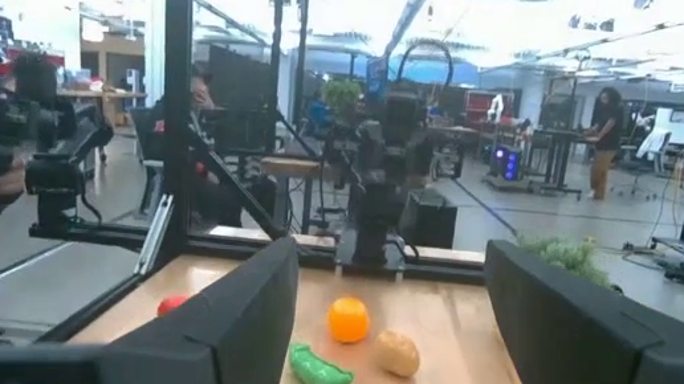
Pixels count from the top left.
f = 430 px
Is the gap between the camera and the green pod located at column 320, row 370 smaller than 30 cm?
No
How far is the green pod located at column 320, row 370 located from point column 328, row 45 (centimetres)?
Best guess: 437.6 cm.
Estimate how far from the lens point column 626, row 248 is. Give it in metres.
Point column 626, row 248 sits about 3.680 m away.
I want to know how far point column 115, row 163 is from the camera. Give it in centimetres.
Approximately 454.7 cm.
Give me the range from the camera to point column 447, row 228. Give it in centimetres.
That's 262.4 cm.
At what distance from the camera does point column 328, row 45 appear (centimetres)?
I'd estimate 446.9 cm.
